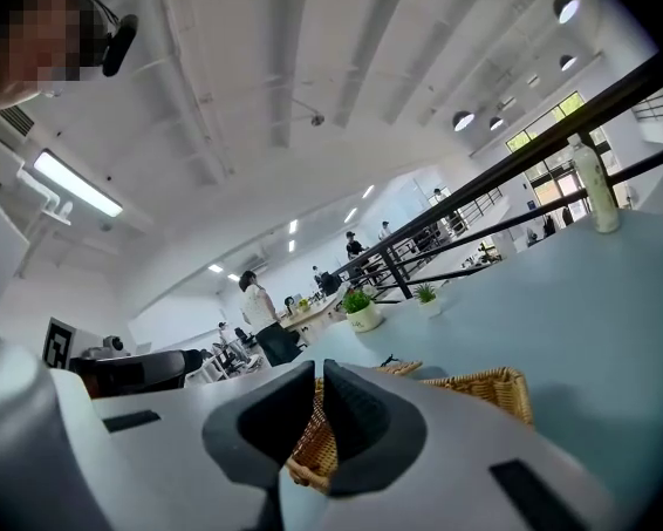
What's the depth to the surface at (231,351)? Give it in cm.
The surface at (231,351) appears at a camera distance of 445.7 cm.

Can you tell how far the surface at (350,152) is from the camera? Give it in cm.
Along the camera's viewing axis, the surface at (350,152) is 340.5 cm out.

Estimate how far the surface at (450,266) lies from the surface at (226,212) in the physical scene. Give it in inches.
The 3D distance between the surface at (226,212) and the surface at (450,266) comes to 162.1 in.

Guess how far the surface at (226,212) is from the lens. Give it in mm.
Seen from the camera, the surface at (226,212) lies at a depth of 2552 mm.

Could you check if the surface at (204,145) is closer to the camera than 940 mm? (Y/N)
N.

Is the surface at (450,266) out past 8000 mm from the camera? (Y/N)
N.

